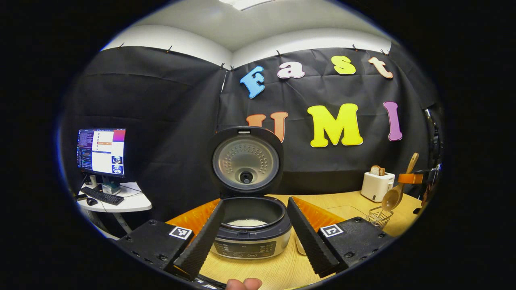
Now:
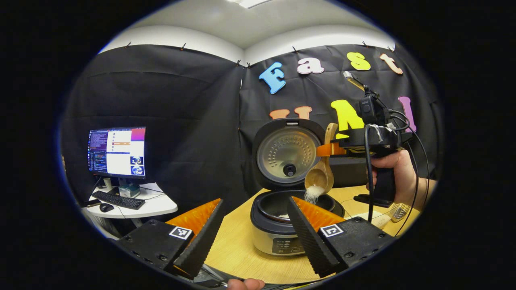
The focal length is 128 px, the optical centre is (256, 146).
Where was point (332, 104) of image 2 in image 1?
[309, 110]
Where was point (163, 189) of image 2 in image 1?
[142, 189]
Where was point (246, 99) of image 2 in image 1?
[225, 103]
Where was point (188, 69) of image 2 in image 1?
[171, 71]
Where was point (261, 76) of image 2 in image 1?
[242, 80]
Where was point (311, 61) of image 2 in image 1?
[293, 65]
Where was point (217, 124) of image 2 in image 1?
[194, 127]
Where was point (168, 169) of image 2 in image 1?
[147, 169]
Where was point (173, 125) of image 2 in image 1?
[153, 127]
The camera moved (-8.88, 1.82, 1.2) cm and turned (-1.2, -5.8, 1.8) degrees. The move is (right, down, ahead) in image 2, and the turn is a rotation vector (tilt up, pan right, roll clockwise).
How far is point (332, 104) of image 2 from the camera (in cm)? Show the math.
Same point in image 1: (309, 110)
Lens distortion: too large to triangulate
Estimated depth ≈ 67.5 cm
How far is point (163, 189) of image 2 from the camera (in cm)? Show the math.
Same point in image 1: (142, 189)
Lens distortion: too large to triangulate
Estimated depth ≈ 65.5 cm
